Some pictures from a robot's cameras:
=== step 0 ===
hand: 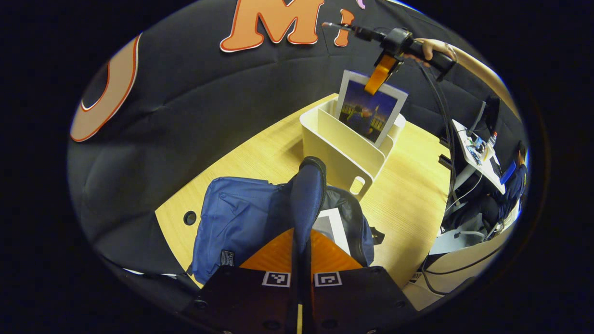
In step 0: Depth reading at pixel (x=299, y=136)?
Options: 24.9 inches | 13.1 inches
24.9 inches

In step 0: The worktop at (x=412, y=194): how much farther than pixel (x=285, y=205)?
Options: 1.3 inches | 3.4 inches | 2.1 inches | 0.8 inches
3.4 inches

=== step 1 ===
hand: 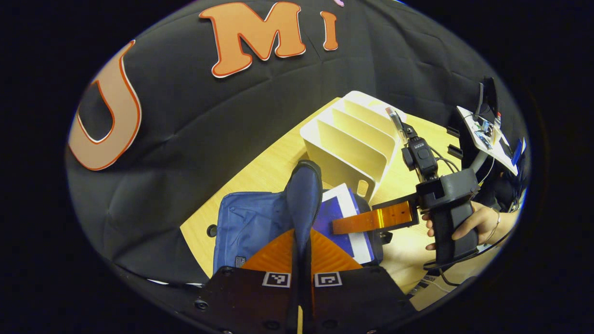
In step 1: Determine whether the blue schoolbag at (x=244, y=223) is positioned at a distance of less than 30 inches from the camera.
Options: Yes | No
Yes

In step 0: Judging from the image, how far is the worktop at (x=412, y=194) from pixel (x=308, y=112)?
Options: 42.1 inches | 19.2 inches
19.2 inches

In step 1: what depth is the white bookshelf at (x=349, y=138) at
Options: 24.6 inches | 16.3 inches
16.3 inches

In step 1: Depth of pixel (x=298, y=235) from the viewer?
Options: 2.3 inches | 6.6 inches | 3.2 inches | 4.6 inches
4.6 inches

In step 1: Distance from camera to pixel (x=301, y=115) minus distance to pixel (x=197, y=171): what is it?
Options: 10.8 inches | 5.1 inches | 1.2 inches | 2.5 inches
10.8 inches

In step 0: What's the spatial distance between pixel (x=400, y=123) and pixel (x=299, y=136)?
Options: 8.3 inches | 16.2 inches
16.2 inches

